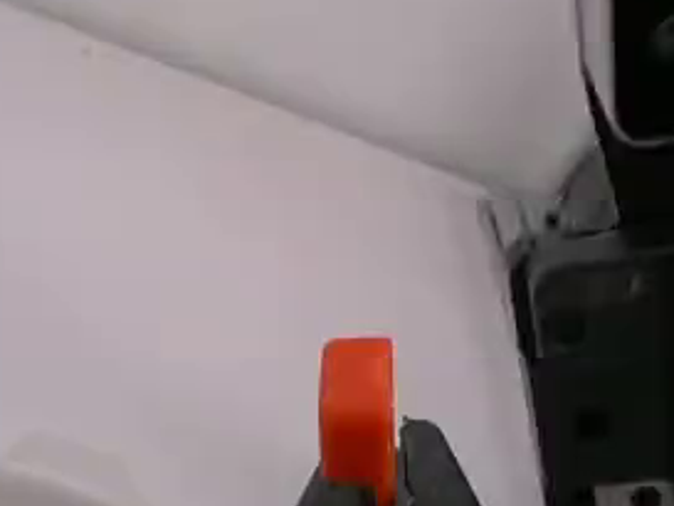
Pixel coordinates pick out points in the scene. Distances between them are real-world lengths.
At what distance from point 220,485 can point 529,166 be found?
1.886 feet

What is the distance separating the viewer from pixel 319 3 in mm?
919

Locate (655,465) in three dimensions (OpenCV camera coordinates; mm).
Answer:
(60, 40, 186)

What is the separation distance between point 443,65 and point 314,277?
31.2cm

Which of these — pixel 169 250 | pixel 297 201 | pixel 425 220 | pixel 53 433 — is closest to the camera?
pixel 53 433

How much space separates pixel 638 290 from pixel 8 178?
60.6cm

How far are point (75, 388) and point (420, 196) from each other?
464 mm

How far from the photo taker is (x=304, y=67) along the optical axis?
95.7cm

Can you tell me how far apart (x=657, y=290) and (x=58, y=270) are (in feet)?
1.756

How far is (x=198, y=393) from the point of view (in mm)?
610

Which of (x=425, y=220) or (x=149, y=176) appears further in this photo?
(x=425, y=220)

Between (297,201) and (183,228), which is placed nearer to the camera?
(183,228)

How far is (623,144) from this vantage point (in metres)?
0.175

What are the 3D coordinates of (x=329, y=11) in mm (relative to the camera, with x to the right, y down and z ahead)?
(-7, -237, 924)

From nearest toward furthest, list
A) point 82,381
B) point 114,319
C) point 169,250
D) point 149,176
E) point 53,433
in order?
point 53,433 → point 82,381 → point 114,319 → point 169,250 → point 149,176

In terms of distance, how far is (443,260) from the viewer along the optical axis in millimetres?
866

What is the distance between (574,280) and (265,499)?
0.427 meters

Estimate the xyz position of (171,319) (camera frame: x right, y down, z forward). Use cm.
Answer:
(-10.9, 4.2, 65.3)

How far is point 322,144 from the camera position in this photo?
37.45 inches

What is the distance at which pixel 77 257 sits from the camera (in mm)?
663

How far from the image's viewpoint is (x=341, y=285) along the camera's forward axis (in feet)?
2.527

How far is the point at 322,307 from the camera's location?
0.734m

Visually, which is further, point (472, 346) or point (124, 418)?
point (472, 346)
